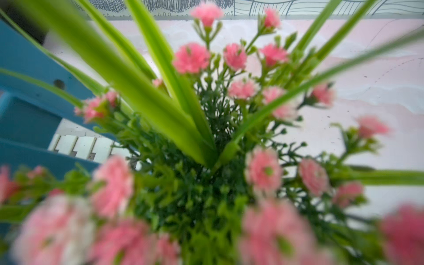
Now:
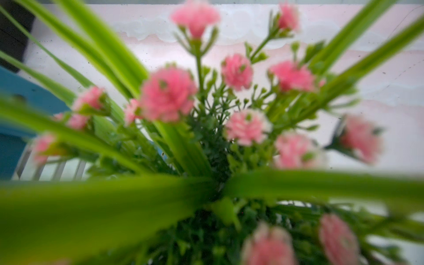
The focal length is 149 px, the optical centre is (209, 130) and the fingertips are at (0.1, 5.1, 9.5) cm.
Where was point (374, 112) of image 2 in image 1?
[359, 110]
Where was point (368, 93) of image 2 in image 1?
[352, 94]
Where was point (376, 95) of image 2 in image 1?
[360, 96]
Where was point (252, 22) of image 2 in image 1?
[246, 34]
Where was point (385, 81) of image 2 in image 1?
[366, 83]
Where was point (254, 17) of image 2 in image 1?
[248, 30]
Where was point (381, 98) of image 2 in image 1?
[364, 98]
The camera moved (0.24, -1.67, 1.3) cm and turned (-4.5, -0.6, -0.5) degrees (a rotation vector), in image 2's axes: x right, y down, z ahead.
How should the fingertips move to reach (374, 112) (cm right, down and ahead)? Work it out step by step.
In image 1: (359, 110)
Lens distortion: small
Without the rotation = (359, 110) rotated by (4.5, 0.6, 0.5) degrees = (364, 99)
Shift in y = 99 - 112 = -13 px
Pixels from centre = 99 - 130 = -31 px
Depth = (focal length * move down - pixels from centre * move ahead) / shift = (149 * (-1.67) - (-31) * 1.3) / (-13) = (-248.83 - (-40.3)) / (-13) = -208.53 / (-13) = 16.0 cm
Right of the camera: about 17.8 cm
Down from the camera: about -1.8 cm
Offset = (right, down, depth) - fingertips = (17.8, -1.8, 16.0) - (0.1, 5.1, 9.5) = (17.7, -6.9, 6.5) cm
Between the fingers? no
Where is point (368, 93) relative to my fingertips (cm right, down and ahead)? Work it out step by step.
In image 1: (352, 94)
Lens distortion: small
Without the rotation = (352, 94) rotated by (4.5, 0.6, 0.5) degrees = (359, 82)
Shift in y = 82 - 93 = -11 px
Pixels from centre = 82 - 130 = -48 px
Depth = (focal length * move down - pixels from centre * move ahead) / shift = (149 * (-1.67) - (-48) * 1.3) / (-11) = (-248.83 - (-62.4)) / (-11) = -186.43 / (-11) = 16.9 cm
Right of the camera: about 18.1 cm
Down from the camera: about -3.9 cm
Offset = (right, down, depth) - fingertips = (18.1, -3.9, 16.9) - (0.1, 5.1, 9.5) = (18.0, -9.0, 7.4) cm
Between the fingers? no
